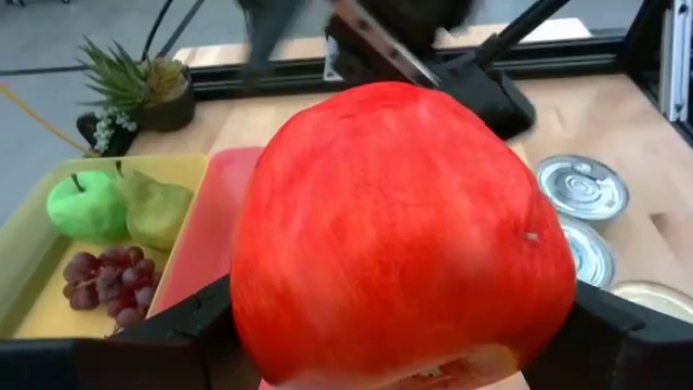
How much farther forward along the gripper's axis is the green apple at (85, 205) than the fingertips (m)? A rough figure will do. -> Approximately 0.22 m.
How far to the side of the end effector does the green apple at (85, 205) lie (m)? A rough figure will do. -> 0.27 m left.
Is the target, the pear at (157, 200), left or right of where the fingers are? -> Left.
how much do we shift the wrist sideways to center the fingers on the yellow plastic tray at (37, 250)
(in m) A rough figure will do. -> 0.33 m left.
Is the gripper going to be short of the pear at (157, 200) even after moving 0.5 m in the direction it points? Yes or no? -> No.
How far must you still advance to be level with the yellow plastic tray at (37, 250) (m)? A rough figure will do. -> Approximately 0.22 m.
